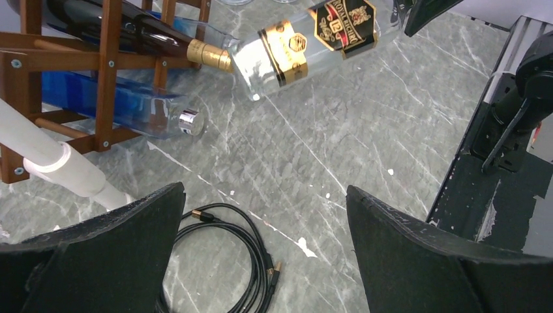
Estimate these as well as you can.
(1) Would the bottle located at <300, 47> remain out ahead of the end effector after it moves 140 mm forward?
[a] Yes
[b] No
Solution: a
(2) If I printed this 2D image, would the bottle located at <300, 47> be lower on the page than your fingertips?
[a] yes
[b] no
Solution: b
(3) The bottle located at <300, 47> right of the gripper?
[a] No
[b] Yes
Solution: b
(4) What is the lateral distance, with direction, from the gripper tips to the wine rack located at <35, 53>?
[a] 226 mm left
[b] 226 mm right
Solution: a
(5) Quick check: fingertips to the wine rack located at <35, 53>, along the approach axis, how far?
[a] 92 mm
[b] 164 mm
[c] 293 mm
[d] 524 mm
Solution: b
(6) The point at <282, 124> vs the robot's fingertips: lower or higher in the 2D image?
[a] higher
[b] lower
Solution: a
